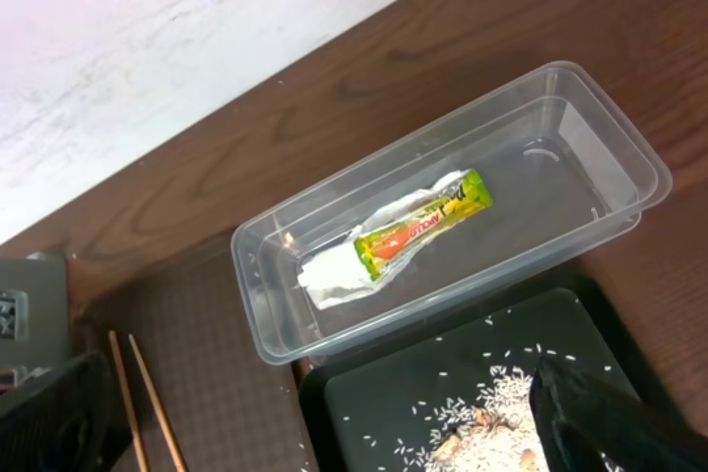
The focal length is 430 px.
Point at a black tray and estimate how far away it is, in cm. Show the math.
Location: (553, 314)
Opposite edges: (301, 400), (631, 341)
Size in the image = √((631 − 301)² + (400 − 341)²) = 335 px
Physical size ≈ 29.5 cm
Depth = focal length × physical size ÷ size in the image = 430 × 29.5 ÷ 335 = 37.9 cm
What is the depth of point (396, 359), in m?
0.406
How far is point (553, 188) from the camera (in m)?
0.390
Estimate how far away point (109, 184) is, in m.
0.647
